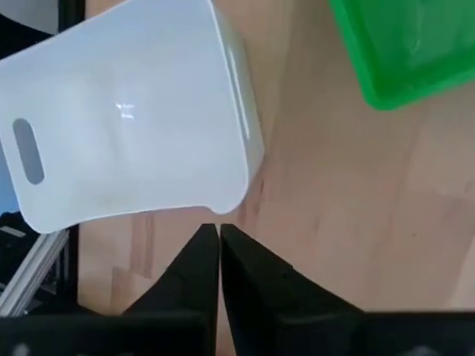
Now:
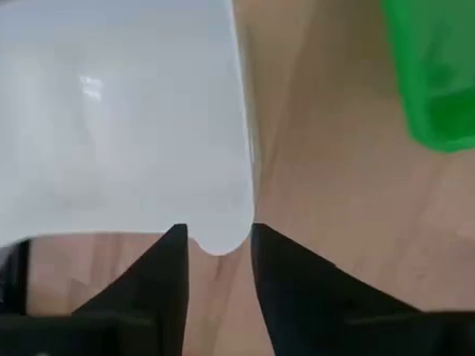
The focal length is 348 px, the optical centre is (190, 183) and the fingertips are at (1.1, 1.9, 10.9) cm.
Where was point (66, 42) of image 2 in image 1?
[100, 67]
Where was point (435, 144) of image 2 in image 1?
[380, 106]
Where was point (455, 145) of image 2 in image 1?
[394, 103]
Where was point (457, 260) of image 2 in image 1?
[442, 216]
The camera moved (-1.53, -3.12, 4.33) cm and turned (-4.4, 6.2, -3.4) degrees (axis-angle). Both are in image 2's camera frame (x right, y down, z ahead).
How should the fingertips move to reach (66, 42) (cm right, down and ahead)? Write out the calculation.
Same point in image 1: (100, 67)
Lens distortion: small
With the camera's turn undone = (100, 67) rotated by (4.4, -6.2, 3.4) degrees = (63, 25)
Disparity in y = 25 - 42 = -17 px
Pixels from centre = 25 - 183 = -158 px
Depth = (focal length · move down - pixels from centre · move ahead) / disparity = (348 · (-3.12) - (-158) · 4.33) / (-17) = (-1085.76 - (-684.14)) / (-17) = -401.62 / (-17) = 23.6 cm
Right of the camera = (x - centre x) · depth / focal length = (66 - 190) · 23.6 / 348 = -8.4 cm
Down from the camera = (y - centre y) · depth / focal length = (42 - 183) · 23.6 / 348 = -9.6 cm
From the fingertips = (right, down, depth) - fingertips = (-8.4, -9.6, 23.6) - (1.1, 1.9, 10.9) = (-9.5, -11.5, 12.7) cm
Between the fingers? no
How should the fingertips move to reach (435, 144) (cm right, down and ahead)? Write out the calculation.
Same point in image 1: (380, 106)
Lens distortion: small
With the camera's turn undone = (380, 106) rotated by (4.4, -6.2, 3.4) degrees = (341, 92)
Disparity in x = 341 - 435 = -94 px
Pixels from centre = 341 - 190 = 151 px
Depth = (focal length · move right - pixels from centre · move ahead) / disparity = (348 · (-1.53) - 151 · 4.33) / (-94) = (-532.44 - 653.83) / (-94) = -1186.27 / (-94) = 12.6 cm
Right of the camera = (x - centre x) · depth / focal length = (435 - 190) · 12.6 / 348 = 8.9 cm
Down from the camera = (y - centre y) · depth / focal length = (144 - 183) · 12.6 / 348 = -1.4 cm
From the fingertips = (right, down, depth) - fingertips = (8.9, -1.4, 12.6) - (1.1, 1.9, 10.9) = (7.8, -3.3, 1.7) cm
Between the fingers? no
